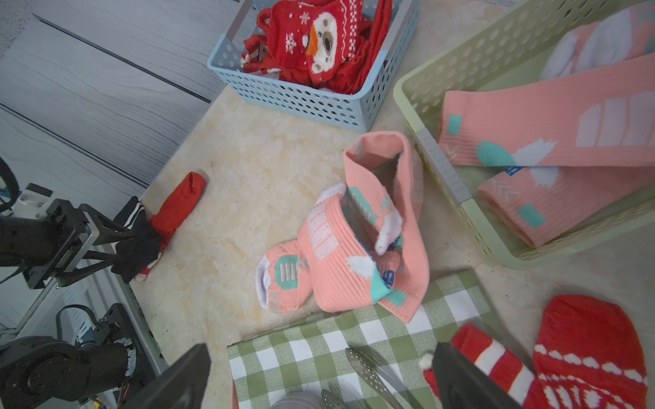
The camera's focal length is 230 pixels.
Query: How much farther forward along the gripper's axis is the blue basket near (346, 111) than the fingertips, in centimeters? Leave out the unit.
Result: 26
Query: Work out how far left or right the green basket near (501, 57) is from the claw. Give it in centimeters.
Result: 20 to the right
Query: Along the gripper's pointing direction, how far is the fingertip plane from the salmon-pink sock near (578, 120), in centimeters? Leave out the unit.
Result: 17
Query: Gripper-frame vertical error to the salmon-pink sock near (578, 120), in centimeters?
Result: 7 up
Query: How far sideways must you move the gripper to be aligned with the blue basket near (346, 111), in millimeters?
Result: 28 to the right
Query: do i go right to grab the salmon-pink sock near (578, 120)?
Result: yep
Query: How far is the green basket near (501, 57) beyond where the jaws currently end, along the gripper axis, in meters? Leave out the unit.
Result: 0.25
